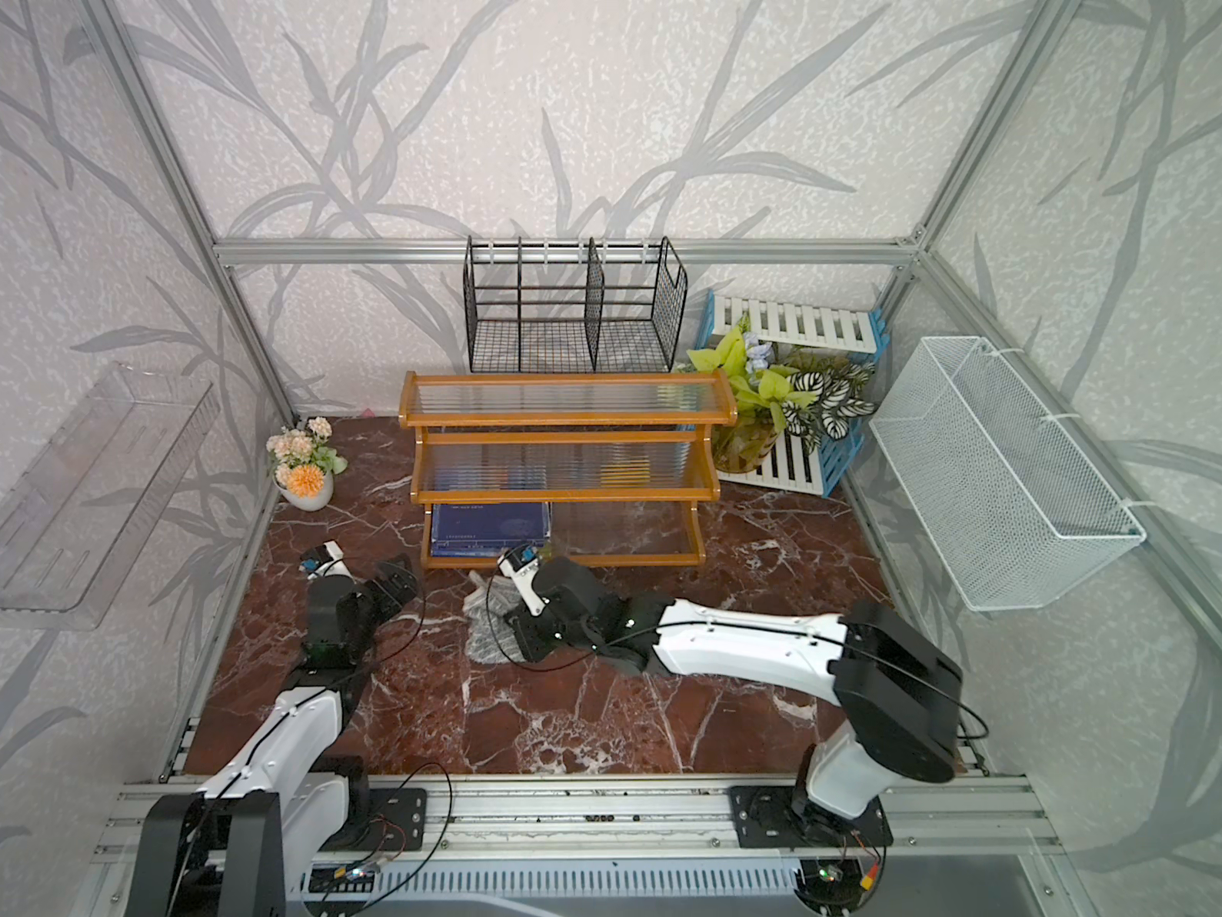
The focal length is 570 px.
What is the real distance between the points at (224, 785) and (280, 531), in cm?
65.6
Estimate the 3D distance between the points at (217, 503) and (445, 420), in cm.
49.7
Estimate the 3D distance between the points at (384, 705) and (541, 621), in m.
0.31
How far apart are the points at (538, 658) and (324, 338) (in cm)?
76.1
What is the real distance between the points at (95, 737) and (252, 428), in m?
0.59
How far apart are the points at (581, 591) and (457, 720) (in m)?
0.36
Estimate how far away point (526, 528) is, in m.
1.00
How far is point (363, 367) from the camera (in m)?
1.18
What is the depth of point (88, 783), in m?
0.72
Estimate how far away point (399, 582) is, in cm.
80.1
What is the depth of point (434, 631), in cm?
92.7
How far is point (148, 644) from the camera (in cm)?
83.2
